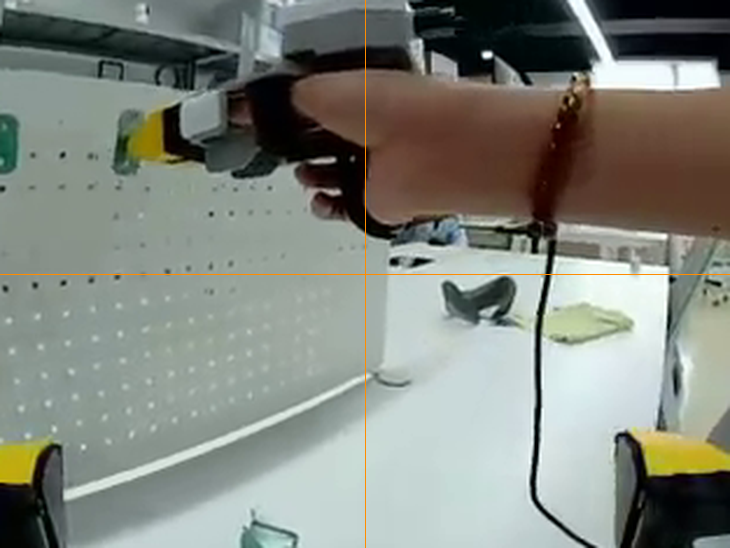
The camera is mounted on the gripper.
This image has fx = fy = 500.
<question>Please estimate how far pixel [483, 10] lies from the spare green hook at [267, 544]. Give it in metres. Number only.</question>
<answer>5.390</answer>
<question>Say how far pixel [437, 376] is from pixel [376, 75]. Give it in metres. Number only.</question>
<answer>0.612</answer>
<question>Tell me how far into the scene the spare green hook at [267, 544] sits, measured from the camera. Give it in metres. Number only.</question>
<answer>0.361</answer>
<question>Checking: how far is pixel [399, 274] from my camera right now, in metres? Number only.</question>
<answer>1.579</answer>
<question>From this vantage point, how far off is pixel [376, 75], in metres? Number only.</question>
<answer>0.202</answer>
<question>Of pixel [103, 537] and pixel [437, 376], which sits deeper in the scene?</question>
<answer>pixel [437, 376]</answer>
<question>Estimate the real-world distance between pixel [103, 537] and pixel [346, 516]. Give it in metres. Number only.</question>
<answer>0.213</answer>
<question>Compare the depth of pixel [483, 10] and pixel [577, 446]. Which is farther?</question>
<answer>pixel [483, 10]</answer>
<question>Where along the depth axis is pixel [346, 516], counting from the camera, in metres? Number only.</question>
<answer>0.410</answer>
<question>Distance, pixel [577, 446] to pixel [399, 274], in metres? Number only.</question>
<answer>1.083</answer>
